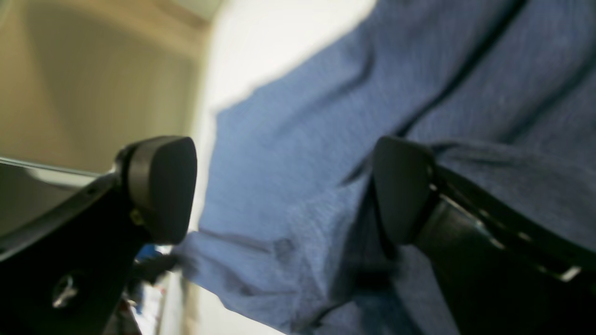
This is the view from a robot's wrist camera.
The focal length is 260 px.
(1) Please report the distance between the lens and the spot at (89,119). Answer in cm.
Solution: The camera is 54.5 cm from the spot at (89,119).
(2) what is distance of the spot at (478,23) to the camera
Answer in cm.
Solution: Depth: 16.4 cm.
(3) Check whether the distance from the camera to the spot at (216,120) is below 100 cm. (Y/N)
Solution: Y
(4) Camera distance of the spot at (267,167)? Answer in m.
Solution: I'd estimate 0.324 m.
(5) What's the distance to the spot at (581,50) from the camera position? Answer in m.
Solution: Roughly 0.125 m from the viewpoint.
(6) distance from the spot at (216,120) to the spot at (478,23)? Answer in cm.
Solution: roughly 42.9 cm
